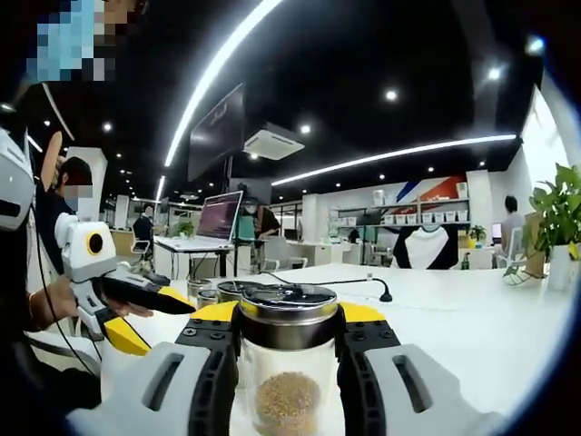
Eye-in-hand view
[request] distance from camera to the point at (356, 298)? Reply in plain English.
[reply] By my estimate, the point at (356, 298) is 0.48 m from the camera.
[request] nearer the camera? the point at (199, 129) or the point at (253, 78)
Reply in plain English.
[reply] Of the point at (199, 129) and the point at (253, 78), the lower depth value goes to the point at (199, 129).
[request] How far from the point at (199, 129) is the point at (308, 144)? Reply in plain English.
[reply] As the crow flies, the point at (308, 144) to the point at (199, 129) is 3.27 m.
[request] Could you estimate how far the point at (308, 144) is from the camera? Reply in plain English.
[reply] The camera depth at the point at (308, 144) is 3.92 m.
[request] Report the depth value at the point at (171, 317). Reply in plain English.
[reply] The distance from the camera to the point at (171, 317) is 0.29 m.
[request] Guess how far the point at (162, 105) is from the lens. Reply in plain English.
[reply] The estimated depth of the point at (162, 105) from the camera is 2.28 m.
[request] How much distance separates the camera from the point at (435, 122)? Reply in plain English.
[reply] The camera's distance to the point at (435, 122) comes out to 2.38 m.
